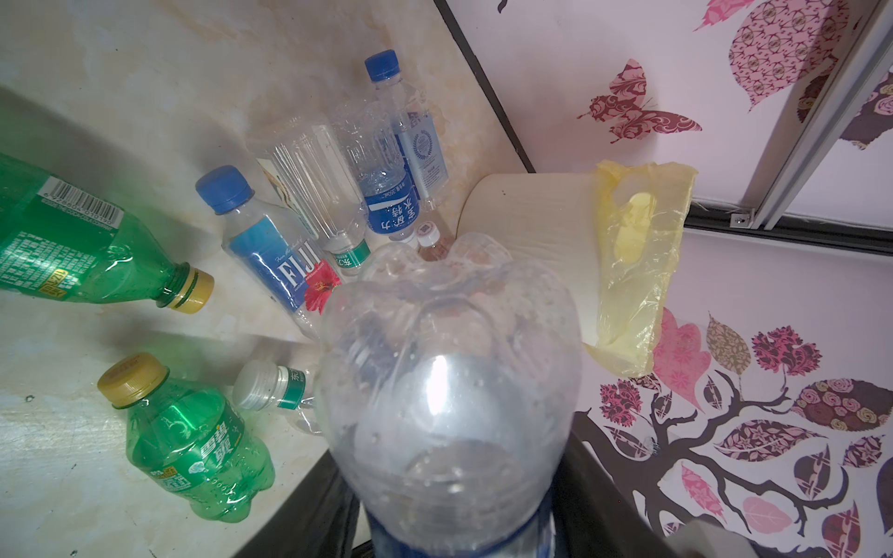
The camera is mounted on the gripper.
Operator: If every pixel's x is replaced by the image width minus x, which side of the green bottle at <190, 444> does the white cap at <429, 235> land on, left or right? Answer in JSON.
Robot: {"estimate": "left"}
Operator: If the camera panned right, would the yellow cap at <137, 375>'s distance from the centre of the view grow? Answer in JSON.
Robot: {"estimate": "yes"}
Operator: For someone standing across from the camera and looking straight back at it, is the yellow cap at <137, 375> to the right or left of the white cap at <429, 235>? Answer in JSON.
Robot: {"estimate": "right"}
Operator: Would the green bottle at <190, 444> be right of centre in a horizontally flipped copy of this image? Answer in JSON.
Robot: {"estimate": "yes"}
